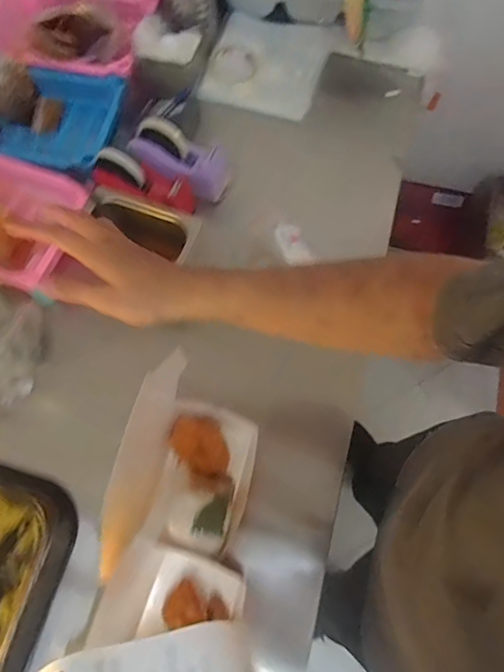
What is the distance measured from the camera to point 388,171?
82.5cm

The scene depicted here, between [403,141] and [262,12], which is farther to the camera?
[403,141]

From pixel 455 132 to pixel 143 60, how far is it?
0.942 m

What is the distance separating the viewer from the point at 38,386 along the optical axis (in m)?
0.726

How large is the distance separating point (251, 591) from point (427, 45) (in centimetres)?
98.6

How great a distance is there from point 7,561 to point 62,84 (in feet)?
2.549

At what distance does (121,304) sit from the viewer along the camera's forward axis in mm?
406

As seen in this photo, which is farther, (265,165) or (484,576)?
(265,165)

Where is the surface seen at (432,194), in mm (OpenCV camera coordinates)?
(578, -451, 1612)

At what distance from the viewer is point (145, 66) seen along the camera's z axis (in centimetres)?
82.2

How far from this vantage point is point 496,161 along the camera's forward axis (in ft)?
4.755

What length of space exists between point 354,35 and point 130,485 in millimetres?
858

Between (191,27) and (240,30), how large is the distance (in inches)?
3.58

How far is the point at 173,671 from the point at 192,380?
66.2 cm

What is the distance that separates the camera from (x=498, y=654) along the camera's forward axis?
0.284 m

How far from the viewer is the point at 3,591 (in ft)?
1.953

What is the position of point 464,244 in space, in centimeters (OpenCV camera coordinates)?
(72.5, -31.0, 171.1)

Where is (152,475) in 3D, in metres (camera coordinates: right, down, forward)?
(-0.132, 0.185, 0.634)

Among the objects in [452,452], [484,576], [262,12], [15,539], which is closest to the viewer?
[484,576]

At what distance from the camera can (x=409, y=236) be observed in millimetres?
1741

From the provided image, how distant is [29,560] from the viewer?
2.002 ft

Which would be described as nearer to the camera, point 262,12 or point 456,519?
point 456,519

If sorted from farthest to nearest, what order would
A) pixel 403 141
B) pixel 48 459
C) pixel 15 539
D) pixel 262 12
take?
1. pixel 403 141
2. pixel 262 12
3. pixel 48 459
4. pixel 15 539
